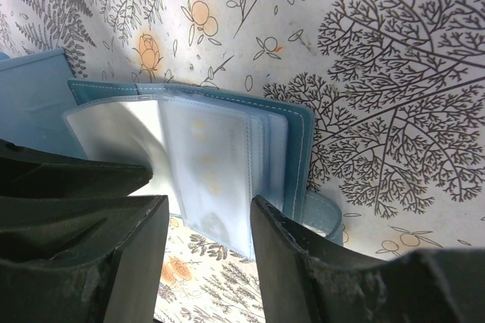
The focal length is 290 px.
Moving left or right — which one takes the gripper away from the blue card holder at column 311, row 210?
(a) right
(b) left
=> b
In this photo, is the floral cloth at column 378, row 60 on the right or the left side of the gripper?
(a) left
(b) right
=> b
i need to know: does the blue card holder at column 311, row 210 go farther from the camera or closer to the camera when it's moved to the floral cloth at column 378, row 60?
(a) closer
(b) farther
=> a
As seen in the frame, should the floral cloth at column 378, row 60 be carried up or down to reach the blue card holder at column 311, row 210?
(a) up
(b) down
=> b
